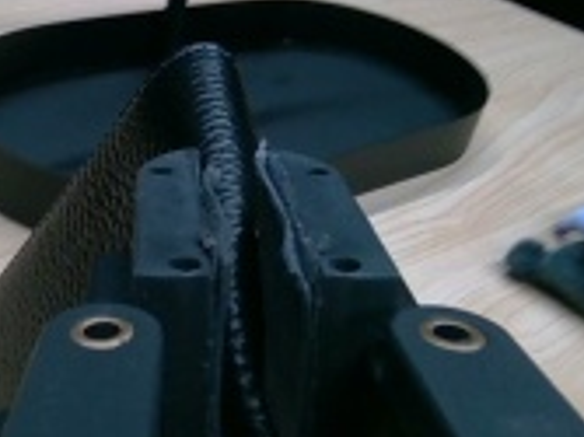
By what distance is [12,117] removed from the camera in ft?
1.130

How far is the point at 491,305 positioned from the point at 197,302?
0.846 ft

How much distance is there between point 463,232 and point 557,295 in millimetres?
47

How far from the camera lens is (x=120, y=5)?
497 mm

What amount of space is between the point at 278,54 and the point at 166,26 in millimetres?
87

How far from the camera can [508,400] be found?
2.67 inches

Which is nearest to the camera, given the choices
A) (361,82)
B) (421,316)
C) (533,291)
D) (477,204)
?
(421,316)

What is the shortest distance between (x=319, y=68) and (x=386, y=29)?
51mm

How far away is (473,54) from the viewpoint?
0.556 metres

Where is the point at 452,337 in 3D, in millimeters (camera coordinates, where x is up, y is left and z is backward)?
(-11, -15, -78)

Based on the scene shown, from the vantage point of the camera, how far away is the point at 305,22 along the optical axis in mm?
488

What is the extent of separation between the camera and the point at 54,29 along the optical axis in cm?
37.0

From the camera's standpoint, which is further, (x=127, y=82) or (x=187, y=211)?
(x=127, y=82)

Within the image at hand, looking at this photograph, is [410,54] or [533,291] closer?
[533,291]

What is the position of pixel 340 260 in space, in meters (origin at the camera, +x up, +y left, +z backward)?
(-0.004, -0.005, -0.082)

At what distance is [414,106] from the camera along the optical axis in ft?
1.496

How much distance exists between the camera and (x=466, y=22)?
61.3cm

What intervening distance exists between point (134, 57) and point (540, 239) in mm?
226

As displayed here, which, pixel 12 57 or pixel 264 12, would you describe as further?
pixel 264 12

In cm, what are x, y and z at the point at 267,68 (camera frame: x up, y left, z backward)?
(9.0, 1.6, -45.5)

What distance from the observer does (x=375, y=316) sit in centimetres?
8.0

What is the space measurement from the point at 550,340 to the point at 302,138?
0.496 feet

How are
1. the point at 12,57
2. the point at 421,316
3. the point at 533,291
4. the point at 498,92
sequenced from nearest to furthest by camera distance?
1. the point at 421,316
2. the point at 533,291
3. the point at 12,57
4. the point at 498,92
